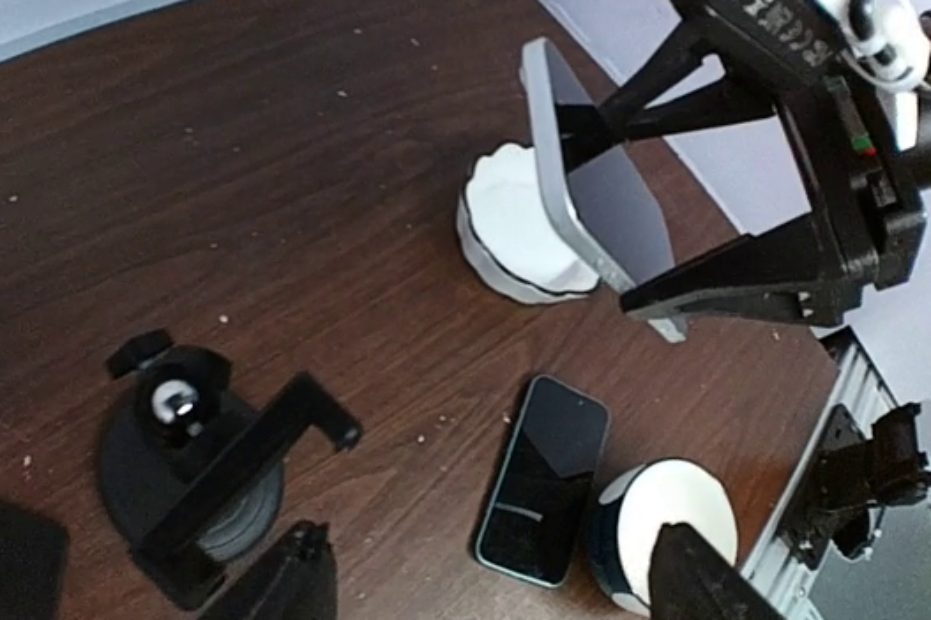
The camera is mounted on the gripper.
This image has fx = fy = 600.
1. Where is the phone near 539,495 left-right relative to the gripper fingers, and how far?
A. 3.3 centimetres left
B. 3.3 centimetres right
B
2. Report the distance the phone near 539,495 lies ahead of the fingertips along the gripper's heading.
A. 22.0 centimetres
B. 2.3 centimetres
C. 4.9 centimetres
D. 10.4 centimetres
A
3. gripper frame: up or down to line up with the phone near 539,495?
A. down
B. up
A
